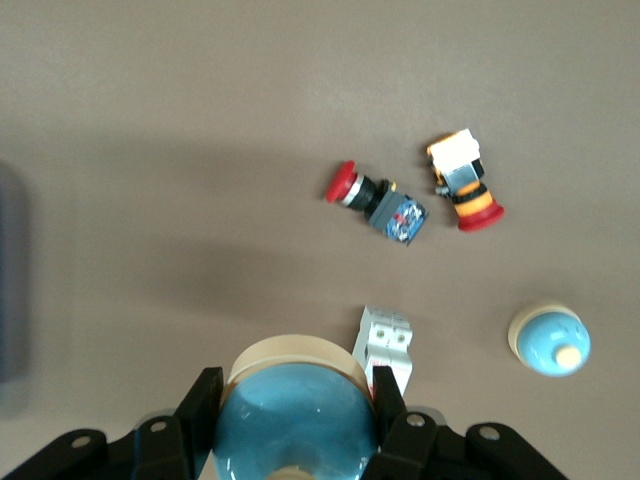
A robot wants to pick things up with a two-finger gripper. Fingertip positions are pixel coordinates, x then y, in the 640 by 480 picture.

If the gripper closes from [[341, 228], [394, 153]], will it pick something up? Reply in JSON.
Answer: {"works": true}

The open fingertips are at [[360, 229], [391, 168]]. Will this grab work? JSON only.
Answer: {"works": true}

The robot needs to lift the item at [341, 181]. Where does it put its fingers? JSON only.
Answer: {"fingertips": [[357, 229], [395, 167]]}

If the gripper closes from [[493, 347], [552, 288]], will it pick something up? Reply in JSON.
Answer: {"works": false, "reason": "slips"}

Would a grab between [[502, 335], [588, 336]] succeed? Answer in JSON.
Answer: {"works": true}

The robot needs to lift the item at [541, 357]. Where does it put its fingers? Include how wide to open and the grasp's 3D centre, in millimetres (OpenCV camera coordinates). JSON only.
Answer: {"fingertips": [[511, 366], [580, 303]], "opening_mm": 83, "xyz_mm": [204, 86, 351]}

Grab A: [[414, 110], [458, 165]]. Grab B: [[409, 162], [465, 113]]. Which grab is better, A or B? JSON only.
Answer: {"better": "B", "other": "finger_hits_object"}

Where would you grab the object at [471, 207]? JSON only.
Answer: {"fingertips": [[420, 187], [483, 153]]}

